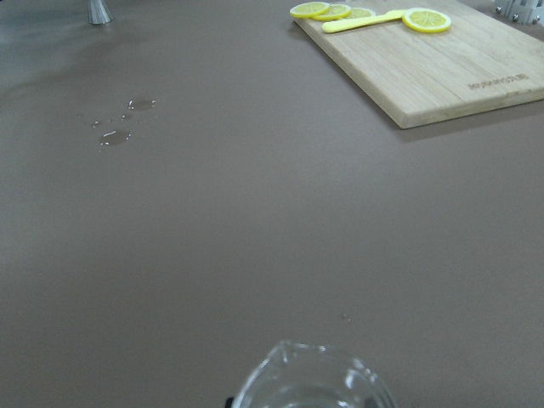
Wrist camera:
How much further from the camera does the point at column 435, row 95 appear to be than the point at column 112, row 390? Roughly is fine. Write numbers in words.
Seven inches.
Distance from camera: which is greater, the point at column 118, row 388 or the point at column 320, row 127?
The point at column 320, row 127.
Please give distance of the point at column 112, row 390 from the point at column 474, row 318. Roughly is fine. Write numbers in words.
Eight inches.
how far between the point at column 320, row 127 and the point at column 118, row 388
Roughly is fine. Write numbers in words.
Eleven inches.
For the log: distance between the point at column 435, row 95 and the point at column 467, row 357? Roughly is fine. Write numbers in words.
Ten inches.
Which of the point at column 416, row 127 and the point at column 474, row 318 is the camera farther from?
The point at column 416, row 127.
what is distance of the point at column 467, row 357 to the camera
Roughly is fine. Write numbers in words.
Eight inches.
